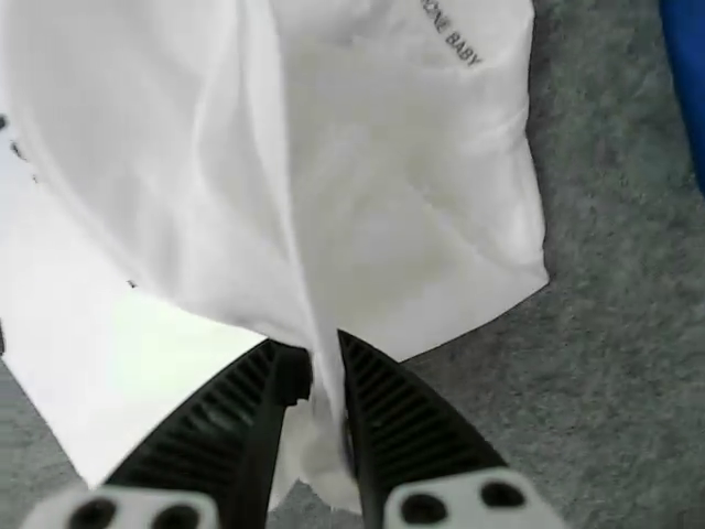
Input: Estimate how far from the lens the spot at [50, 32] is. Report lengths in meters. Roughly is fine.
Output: approx. 0.15 m
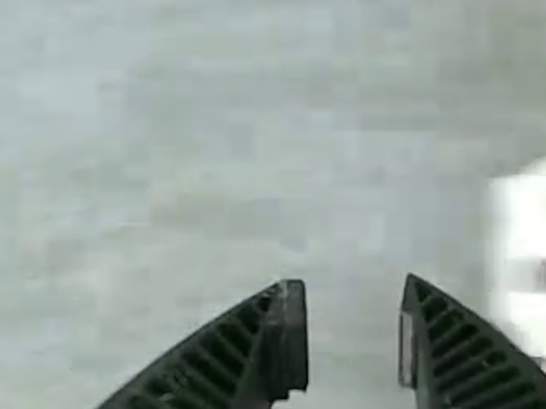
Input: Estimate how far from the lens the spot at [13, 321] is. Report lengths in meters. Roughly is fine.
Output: approx. 0.20 m
